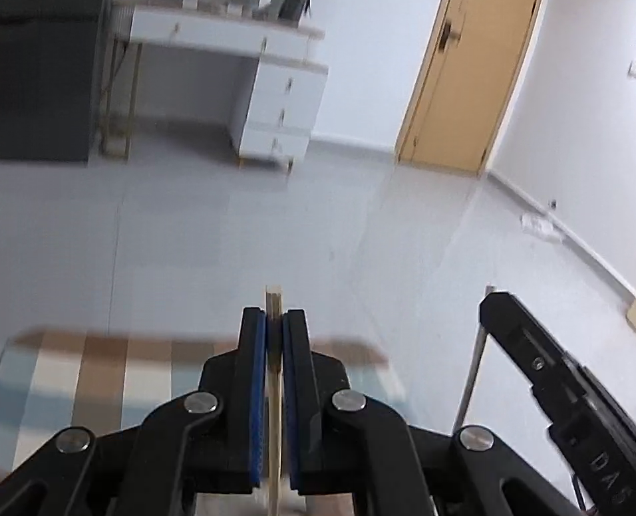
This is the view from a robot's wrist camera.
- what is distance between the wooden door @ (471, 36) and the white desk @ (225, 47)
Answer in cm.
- approx 180.4 cm
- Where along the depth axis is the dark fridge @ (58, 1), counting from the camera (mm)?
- That's 1078 mm.
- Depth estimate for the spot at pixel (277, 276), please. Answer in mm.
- 1350 mm or so.
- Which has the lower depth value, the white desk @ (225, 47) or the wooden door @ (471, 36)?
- The white desk, I think.
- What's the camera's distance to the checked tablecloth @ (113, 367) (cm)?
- Close to 48.3 cm.
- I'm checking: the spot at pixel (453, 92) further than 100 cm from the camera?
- yes
